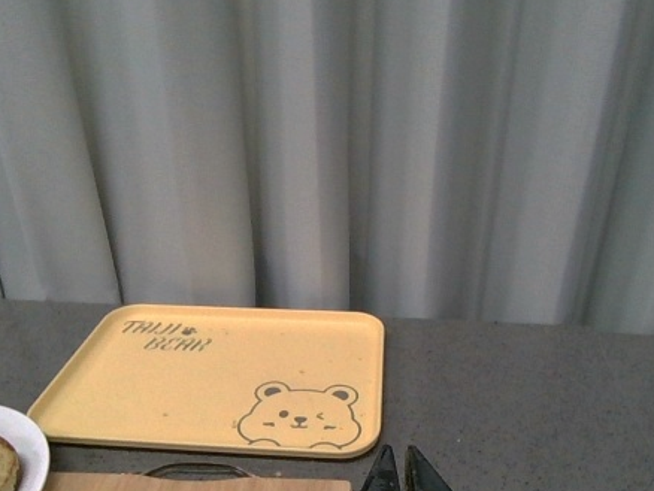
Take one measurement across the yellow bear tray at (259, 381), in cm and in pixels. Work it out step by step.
Actual size ~ 31.5 cm
Opposite edges: (60, 372), (381, 387)
Size in pixels = sqrt((381 - 60)**2 + (387 - 372)**2) = 321 px
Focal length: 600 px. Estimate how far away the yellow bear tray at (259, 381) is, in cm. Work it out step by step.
Depth = focal length * actual size / size in pixels = 600 * 31.5 / 321 = 58.9 cm
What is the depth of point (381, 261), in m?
0.685
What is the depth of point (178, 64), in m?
0.553
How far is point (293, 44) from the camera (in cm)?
54.8
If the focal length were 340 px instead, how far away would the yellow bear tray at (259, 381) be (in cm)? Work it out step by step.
Depth = focal length * actual size / size in pixels = 340 * 31.5 / 321 = 33.4 cm
